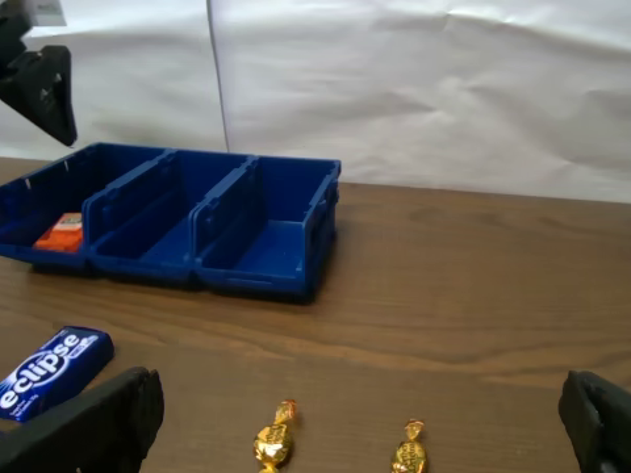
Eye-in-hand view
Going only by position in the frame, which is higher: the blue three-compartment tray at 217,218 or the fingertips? the blue three-compartment tray at 217,218
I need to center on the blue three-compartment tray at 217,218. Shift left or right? left
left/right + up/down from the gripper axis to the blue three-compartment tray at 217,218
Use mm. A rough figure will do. left 140; down 94
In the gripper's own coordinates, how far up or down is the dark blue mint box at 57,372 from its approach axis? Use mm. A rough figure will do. down 135
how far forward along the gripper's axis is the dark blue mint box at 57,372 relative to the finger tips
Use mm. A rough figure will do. 128
